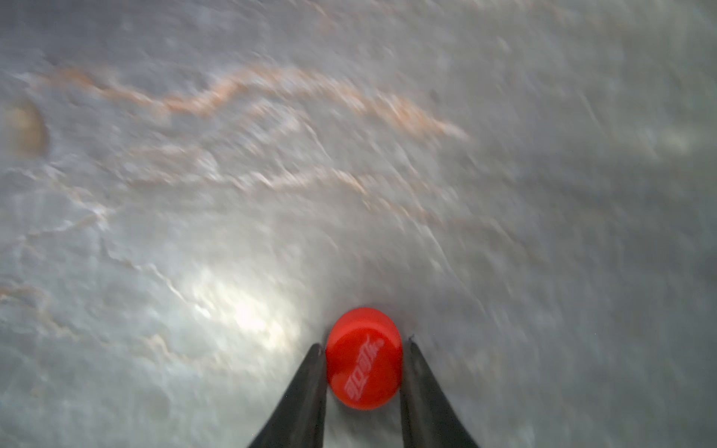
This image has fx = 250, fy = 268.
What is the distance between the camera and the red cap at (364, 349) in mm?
87 millimeters
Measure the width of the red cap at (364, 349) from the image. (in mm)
27 millimeters
